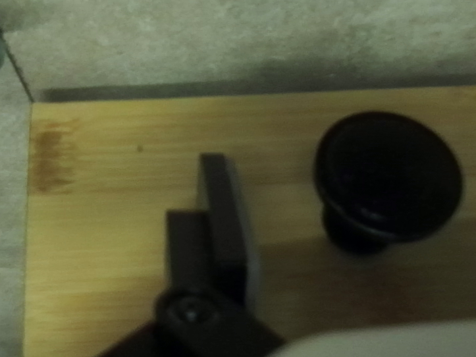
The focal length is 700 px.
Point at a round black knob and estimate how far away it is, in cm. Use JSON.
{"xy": [386, 166], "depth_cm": 15.8}
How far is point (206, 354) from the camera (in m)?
0.10
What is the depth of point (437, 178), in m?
0.16
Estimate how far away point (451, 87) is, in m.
0.19
